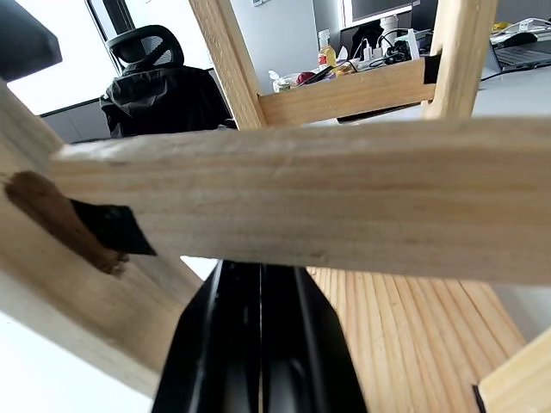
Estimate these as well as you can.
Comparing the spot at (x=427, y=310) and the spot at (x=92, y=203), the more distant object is the spot at (x=427, y=310).
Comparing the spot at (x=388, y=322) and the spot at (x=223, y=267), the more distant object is the spot at (x=388, y=322).
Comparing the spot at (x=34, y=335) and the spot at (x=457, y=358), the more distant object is the spot at (x=457, y=358).
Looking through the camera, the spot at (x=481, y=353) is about 5.7 inches away.
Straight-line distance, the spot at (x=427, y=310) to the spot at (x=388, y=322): 1.1 inches.
